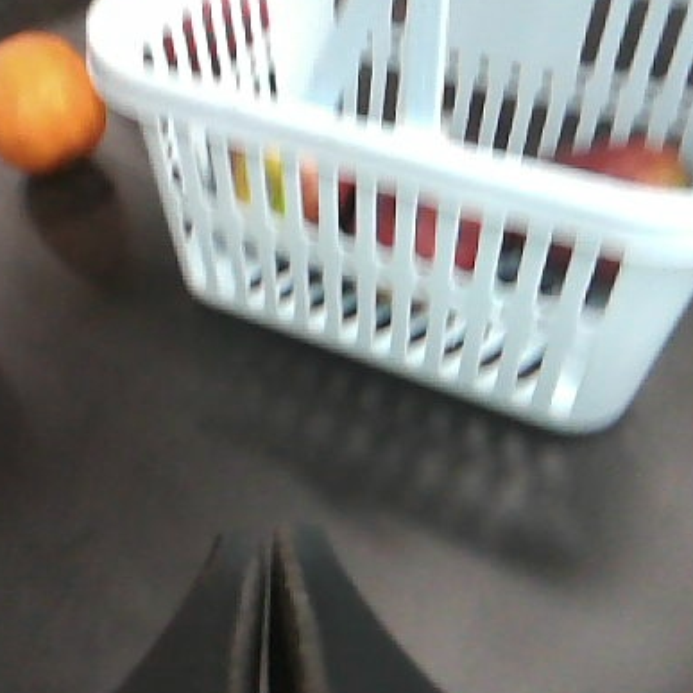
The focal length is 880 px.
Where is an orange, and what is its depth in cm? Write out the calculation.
Position in the image: (36, 108)
Edges: (4, 39), (66, 164)
Apparent size = √((66 − 4)² + (164 − 39)²) = 140 px
Physical size ≈ 7.7 cm
Depth = focal length × physical size ÷ apparent size = 880 × 7.7 ÷ 140 = 48.4 cm
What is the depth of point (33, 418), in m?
0.415
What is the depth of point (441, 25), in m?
0.270
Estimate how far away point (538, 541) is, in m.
0.355
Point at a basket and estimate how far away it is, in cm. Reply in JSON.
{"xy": [355, 135], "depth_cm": 29.3}
